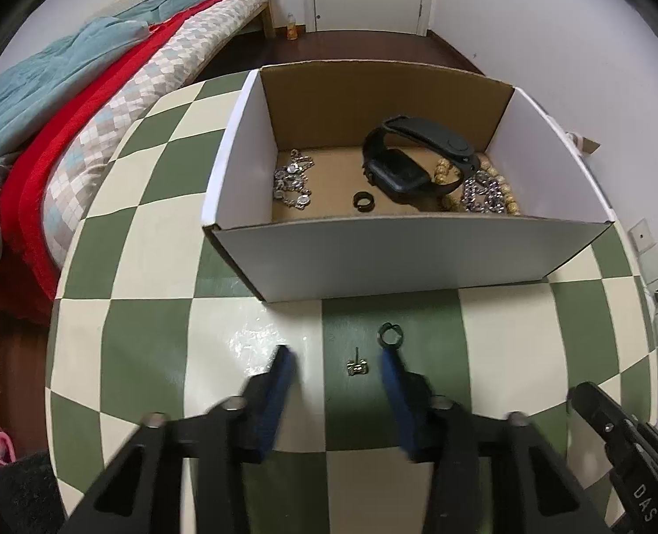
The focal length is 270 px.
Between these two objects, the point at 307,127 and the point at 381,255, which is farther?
the point at 307,127

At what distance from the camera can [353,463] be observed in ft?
0.336

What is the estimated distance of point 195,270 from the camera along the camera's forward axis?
0.488 ft

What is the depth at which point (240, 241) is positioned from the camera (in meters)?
0.082

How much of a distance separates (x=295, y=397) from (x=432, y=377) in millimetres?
68

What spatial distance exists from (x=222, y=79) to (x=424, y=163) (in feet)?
0.911

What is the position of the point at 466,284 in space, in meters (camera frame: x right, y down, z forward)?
(0.074, 0.009, 0.132)

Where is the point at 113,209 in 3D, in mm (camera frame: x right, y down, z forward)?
(-190, -53, 178)

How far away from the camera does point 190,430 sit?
66 millimetres

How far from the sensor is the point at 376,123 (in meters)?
0.166

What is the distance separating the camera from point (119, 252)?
15.9 centimetres

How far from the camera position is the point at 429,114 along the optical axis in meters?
0.158

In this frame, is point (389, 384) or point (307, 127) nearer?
point (389, 384)

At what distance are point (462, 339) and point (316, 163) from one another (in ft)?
0.475

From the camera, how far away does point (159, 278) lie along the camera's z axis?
14.8cm

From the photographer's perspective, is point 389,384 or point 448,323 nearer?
point 389,384

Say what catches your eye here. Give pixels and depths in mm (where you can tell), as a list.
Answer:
- bead bracelet [507,191]
- silver chain [295,180]
- small stud earring [358,366]: 121 mm
- silver link bracelet [483,196]
- checkered table [157,325]: 134 mm
- black smartwatch [399,171]: 160 mm

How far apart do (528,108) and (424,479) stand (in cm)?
22.8
